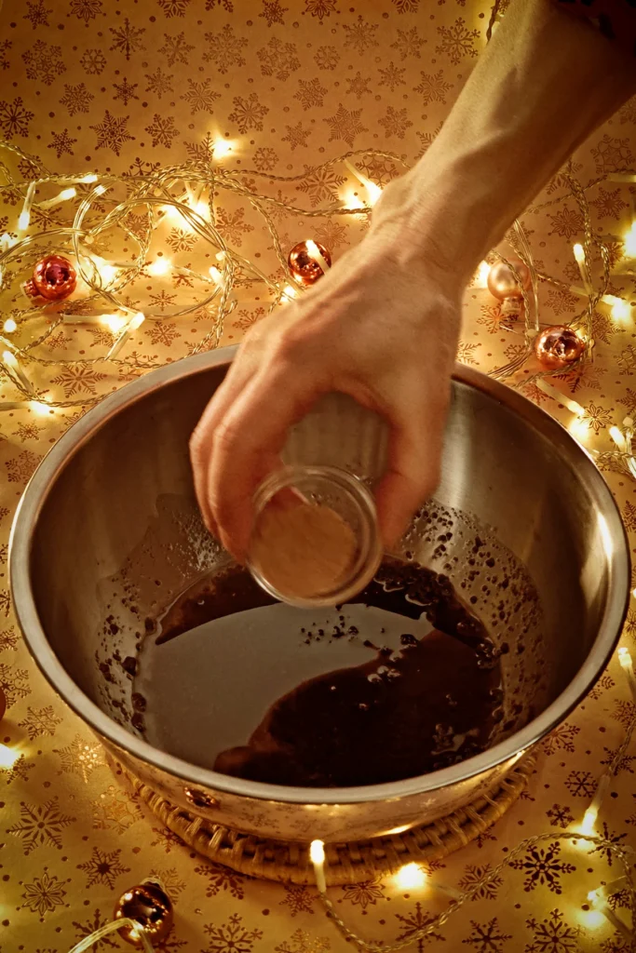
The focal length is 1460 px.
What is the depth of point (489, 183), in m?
0.587
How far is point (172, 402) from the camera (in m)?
0.673
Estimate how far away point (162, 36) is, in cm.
83.8
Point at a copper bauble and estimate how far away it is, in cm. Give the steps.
Position in the image: (145, 912)
Opposite edges: (141, 946), (145, 880)
Size in the image = √((145 − 141)² + (946 − 880)²) = 66 px
Actual size ≈ 2.5 cm
Distance from the camera = focal length × actual size ÷ size in the image = 1460 × 2.5 ÷ 66 = 55.3 cm
